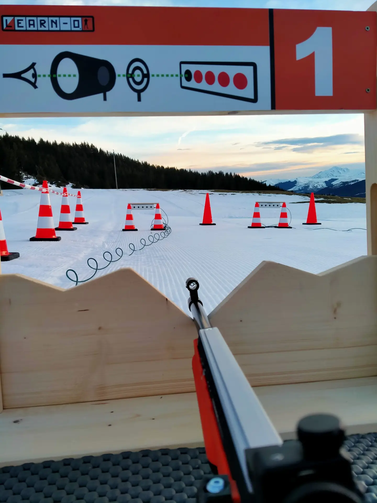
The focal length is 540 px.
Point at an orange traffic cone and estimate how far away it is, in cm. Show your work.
Pixel: (45, 219)
Opposite edges: (44, 180), (45, 240)
Apparent size = √((45 − 44)² + (240 − 180)²) = 60 px
True size ≈ 50.7 cm
Distance from the camera = focal length × true size ÷ apparent size = 540 × 50.7 ÷ 60 = 456.3 cm
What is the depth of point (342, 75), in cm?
135.6
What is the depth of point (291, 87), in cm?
135.1
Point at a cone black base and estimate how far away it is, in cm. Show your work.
Pixel: (45, 239)
Opposite edges: (28, 240), (61, 238)
Apparent size = √((61 − 28)² + (240 − 238)²) = 33 px
True size ≈ 27.1 cm
Distance from the camera = focal length × true size ÷ apparent size = 540 × 27.1 ÷ 33 = 443.5 cm
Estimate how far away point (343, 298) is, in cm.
136.4
